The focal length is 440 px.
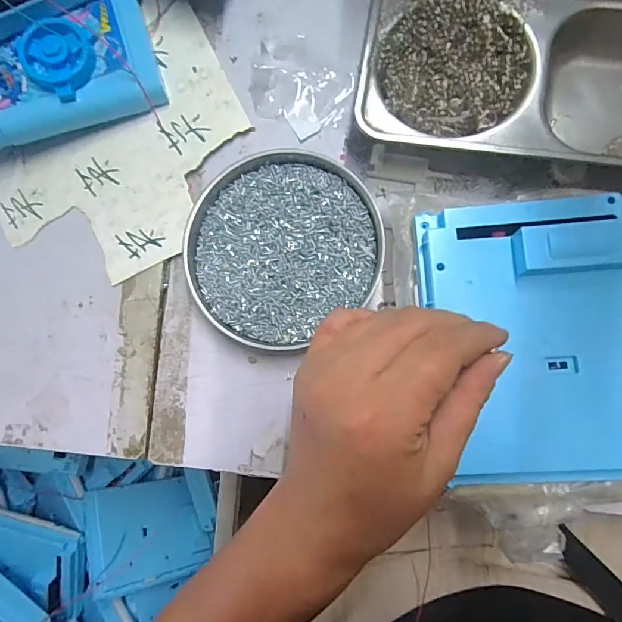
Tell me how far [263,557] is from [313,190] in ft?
0.756

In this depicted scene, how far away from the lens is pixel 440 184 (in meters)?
0.315

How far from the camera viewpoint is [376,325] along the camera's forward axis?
19.2cm

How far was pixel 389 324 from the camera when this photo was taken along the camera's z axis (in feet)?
0.623

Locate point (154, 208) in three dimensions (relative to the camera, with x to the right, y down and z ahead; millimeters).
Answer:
(-119, -78, 334)

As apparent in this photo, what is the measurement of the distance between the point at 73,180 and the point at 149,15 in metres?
0.144

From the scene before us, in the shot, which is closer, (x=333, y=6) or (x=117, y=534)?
(x=333, y=6)

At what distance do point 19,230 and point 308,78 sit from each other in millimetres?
254

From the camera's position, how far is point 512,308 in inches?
9.76

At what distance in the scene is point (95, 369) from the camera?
12.97 inches

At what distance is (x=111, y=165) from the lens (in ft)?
1.124

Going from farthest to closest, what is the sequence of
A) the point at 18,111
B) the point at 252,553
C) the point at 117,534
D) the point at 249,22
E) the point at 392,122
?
1. the point at 117,534
2. the point at 249,22
3. the point at 18,111
4. the point at 392,122
5. the point at 252,553

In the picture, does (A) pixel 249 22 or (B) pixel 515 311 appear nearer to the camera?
(B) pixel 515 311

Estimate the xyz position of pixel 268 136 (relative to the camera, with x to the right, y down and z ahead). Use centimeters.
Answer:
(-3.2, -13.3, 33.5)

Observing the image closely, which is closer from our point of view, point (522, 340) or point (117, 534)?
point (522, 340)

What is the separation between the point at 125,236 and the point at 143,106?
0.098 m

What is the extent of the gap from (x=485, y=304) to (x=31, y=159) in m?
0.357

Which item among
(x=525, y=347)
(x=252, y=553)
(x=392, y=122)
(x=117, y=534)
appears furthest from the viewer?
(x=117, y=534)

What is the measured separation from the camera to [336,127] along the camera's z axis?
1.080ft

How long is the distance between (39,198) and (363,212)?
257mm

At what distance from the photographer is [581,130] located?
0.305m

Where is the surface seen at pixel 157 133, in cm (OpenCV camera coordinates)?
(-11.8, -13.7, 33.9)

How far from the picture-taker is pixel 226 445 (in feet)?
1.039
